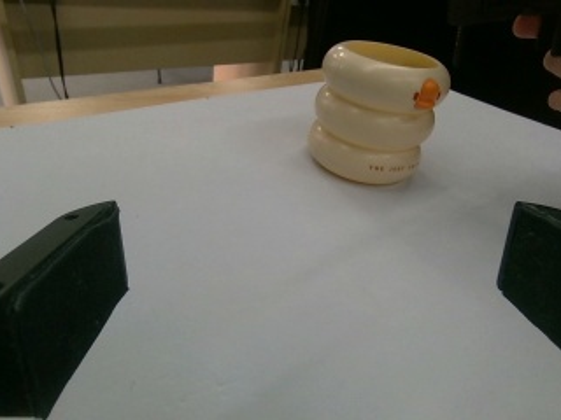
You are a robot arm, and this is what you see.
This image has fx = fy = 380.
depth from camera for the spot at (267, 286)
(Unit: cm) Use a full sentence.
The camera is separated from the spot at (267, 286) by 22.0 centimeters.
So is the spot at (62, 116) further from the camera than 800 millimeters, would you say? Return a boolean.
False
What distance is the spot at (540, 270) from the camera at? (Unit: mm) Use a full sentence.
In this image, the depth of the spot at (540, 270) is roughly 83 millimeters.
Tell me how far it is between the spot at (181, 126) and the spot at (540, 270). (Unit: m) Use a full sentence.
The distance separating the spot at (181, 126) and the spot at (540, 270) is roughly 0.342 meters.
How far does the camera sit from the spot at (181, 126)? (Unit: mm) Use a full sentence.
The spot at (181, 126) lies at roughly 373 millimeters from the camera.
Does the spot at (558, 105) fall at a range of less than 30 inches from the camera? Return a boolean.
True
